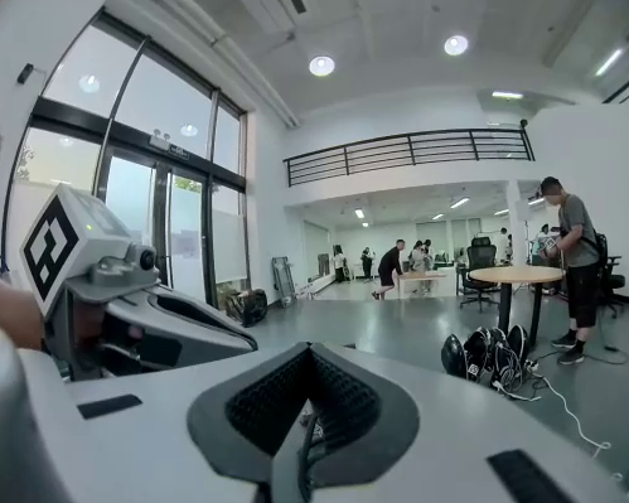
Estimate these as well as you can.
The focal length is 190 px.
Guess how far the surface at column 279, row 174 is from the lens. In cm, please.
That's 456.1 cm.
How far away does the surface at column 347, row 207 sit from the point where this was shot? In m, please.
It's roughly 5.045 m from the lens.
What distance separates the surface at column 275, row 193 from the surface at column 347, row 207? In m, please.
1.950 m
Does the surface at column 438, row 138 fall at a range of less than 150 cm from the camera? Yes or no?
No.
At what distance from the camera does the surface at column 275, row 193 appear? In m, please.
It's roughly 4.376 m from the lens.
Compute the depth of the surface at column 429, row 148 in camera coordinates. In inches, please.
141.2 in, roughly.
